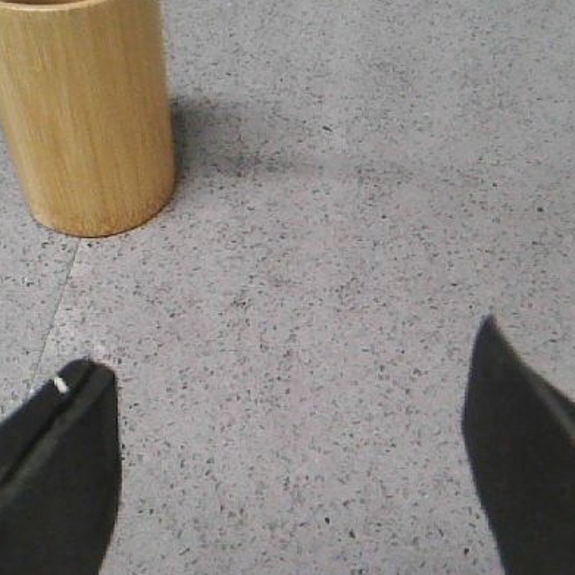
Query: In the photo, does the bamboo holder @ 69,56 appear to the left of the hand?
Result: yes
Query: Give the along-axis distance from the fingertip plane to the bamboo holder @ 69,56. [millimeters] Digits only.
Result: 194
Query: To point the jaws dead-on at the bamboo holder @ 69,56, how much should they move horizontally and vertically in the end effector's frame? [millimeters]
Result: 86 to the left, then 26 up
